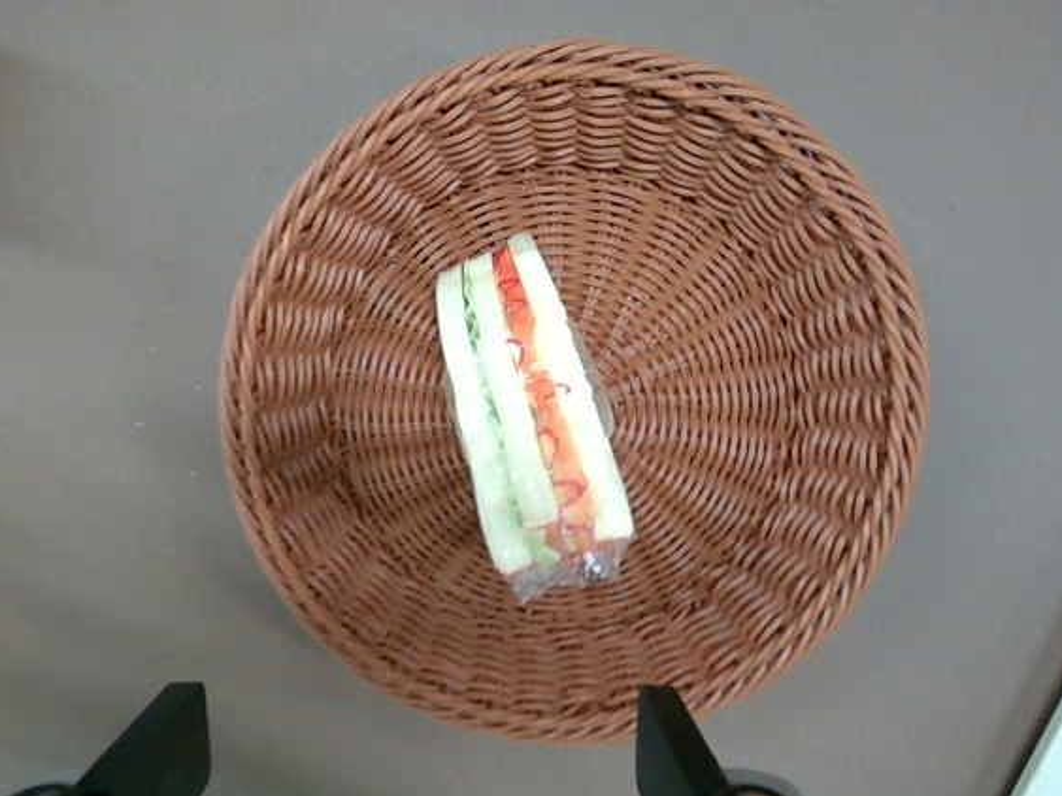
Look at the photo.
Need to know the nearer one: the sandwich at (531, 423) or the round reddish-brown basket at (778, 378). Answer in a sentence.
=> Looking at the sandwich at (531, 423) and the round reddish-brown basket at (778, 378), what sits nearer the lens is the sandwich.
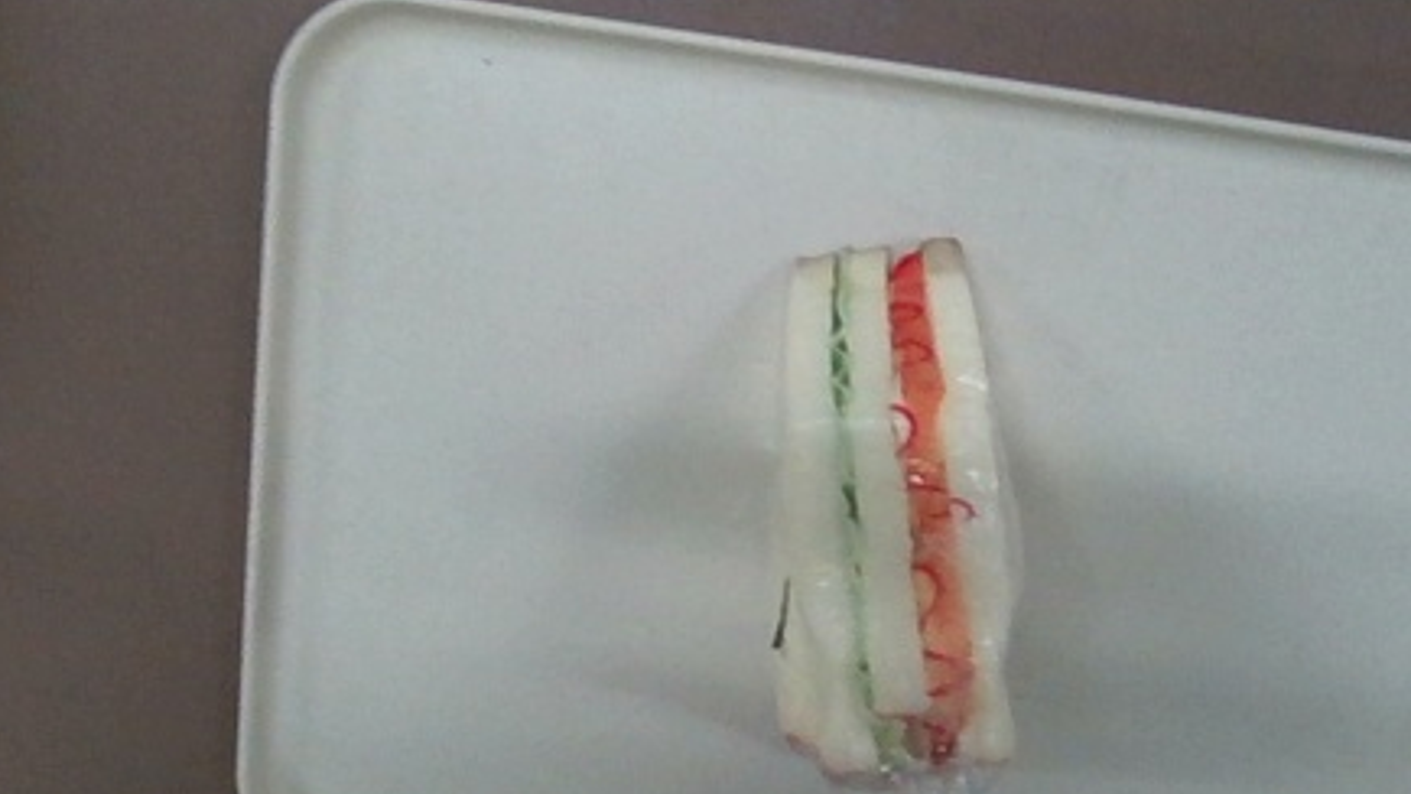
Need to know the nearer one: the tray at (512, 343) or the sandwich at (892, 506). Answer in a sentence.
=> Looking at the tray at (512, 343) and the sandwich at (892, 506), what sits nearer the lens is the sandwich.
